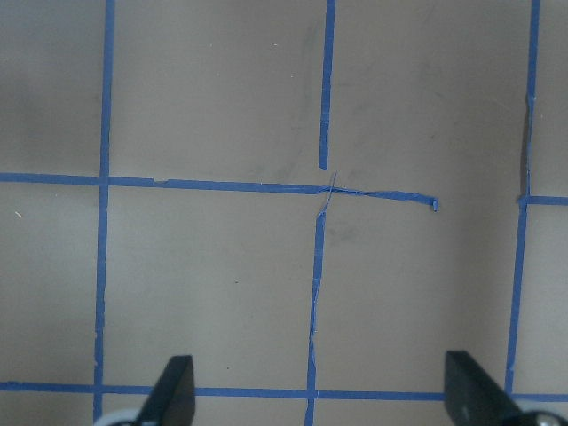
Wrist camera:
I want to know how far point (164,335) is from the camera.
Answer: 47.2 cm.
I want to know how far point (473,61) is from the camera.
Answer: 46.9 cm.
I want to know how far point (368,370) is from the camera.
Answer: 48.5 cm.
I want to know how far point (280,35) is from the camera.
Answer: 45.9 cm.
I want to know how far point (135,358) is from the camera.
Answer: 47.2 cm.
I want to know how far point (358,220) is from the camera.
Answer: 47.5 cm.
